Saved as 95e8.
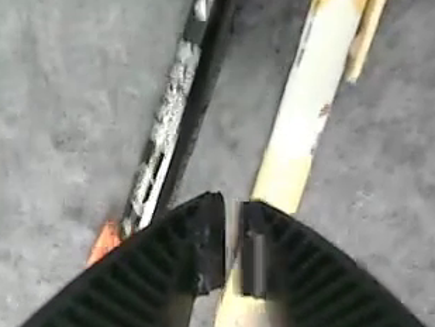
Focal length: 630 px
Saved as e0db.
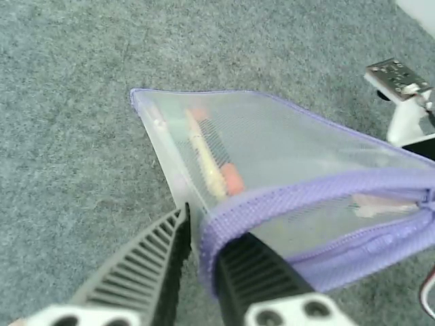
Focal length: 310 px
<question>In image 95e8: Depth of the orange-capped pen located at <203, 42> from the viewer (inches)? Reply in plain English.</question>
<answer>The camera depth at the orange-capped pen located at <203, 42> is 5.4in.</answer>
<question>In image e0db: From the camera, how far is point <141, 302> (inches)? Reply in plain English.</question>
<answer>The distance from the camera to point <141, 302> comes out to 3.3in.</answer>
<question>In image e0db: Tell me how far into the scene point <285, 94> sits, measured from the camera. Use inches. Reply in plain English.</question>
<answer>The depth of point <285, 94> is 13.7in.</answer>
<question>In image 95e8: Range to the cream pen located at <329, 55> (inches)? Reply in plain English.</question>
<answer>Measured from the camera, the cream pen located at <329, 55> is 5.3in away.</answer>
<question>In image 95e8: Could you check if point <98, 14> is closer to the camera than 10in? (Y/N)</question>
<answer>Y</answer>
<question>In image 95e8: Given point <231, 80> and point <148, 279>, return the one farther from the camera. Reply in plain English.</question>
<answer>When point <231, 80> and point <148, 279> are compared by camera distance, the farther is point <231, 80>.</answer>
